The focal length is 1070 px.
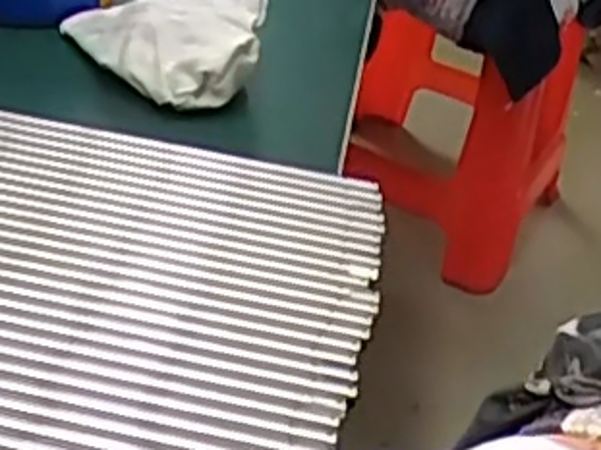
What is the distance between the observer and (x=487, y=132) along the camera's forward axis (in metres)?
1.544

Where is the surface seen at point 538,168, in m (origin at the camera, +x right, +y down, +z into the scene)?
(0.360, -0.085, 1.660)

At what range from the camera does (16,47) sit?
0.561m

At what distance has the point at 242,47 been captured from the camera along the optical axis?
1.715ft

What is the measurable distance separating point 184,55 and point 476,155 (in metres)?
1.068

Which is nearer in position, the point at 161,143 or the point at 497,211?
the point at 161,143

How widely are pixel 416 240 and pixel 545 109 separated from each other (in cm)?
30.7

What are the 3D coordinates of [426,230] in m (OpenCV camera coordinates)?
(0.176, 0.008, 1.524)

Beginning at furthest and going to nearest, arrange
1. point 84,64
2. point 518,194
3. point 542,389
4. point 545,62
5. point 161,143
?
point 518,194
point 545,62
point 84,64
point 161,143
point 542,389

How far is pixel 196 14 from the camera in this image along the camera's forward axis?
532mm

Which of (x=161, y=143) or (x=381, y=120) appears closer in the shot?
(x=161, y=143)

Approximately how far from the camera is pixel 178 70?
0.516 metres

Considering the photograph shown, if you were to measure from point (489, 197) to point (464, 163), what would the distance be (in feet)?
0.248

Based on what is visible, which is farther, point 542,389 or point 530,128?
point 530,128

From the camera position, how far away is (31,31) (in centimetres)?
56.7

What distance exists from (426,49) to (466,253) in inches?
17.73

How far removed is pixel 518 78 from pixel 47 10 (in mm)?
886

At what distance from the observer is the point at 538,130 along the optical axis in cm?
163.1

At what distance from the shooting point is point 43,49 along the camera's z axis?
22.47 inches

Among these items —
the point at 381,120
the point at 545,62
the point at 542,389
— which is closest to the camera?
the point at 542,389

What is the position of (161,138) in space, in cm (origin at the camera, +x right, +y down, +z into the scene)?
(-6.4, -4.0, 48.8)

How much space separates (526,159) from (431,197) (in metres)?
0.190

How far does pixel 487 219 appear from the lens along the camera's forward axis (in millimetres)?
1600
